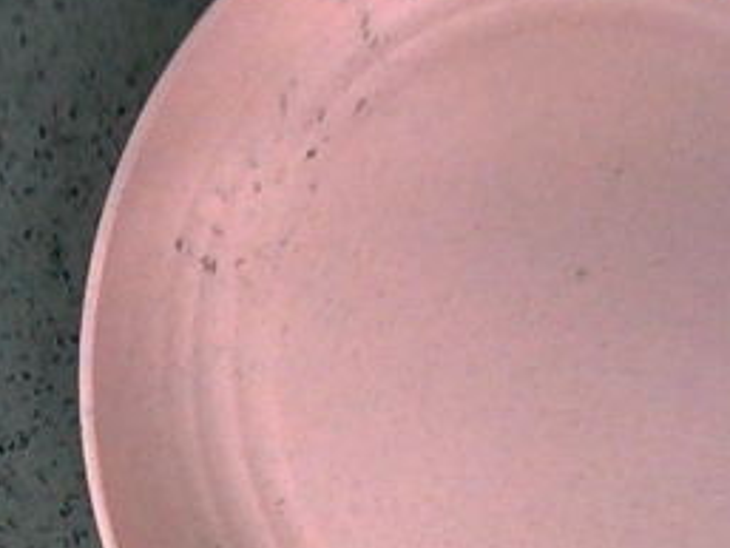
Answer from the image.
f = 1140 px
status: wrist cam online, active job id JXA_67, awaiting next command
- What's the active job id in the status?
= JXA_67
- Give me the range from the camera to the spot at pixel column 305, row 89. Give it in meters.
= 0.238
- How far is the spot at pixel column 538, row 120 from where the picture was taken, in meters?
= 0.249
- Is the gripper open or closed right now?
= Can't tell, no part of the gripper is visible in the photo.
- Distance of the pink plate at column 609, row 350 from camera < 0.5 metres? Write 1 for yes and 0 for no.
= 1
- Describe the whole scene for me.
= A round pink plate or shallow dish fills most of the view, cut off by the frame. It has small dark specks, mostly clustered along the upper left of its inner rim. It sits on a dark grey, speckled surface that shows at the left.
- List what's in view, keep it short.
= Pink plate with dark specks, dark speckled surface
